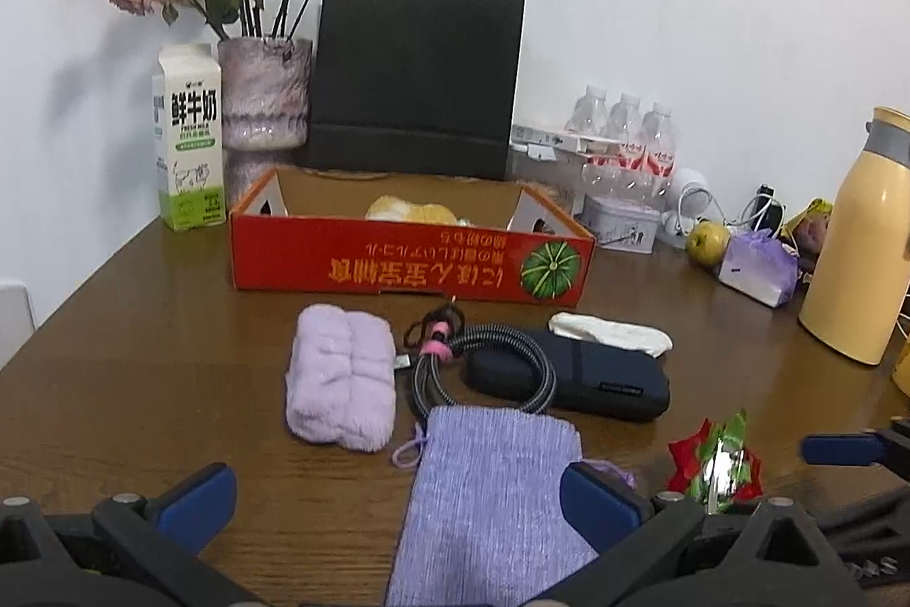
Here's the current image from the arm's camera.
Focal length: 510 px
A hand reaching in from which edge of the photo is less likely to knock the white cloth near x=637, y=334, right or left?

left

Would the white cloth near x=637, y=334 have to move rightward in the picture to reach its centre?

no

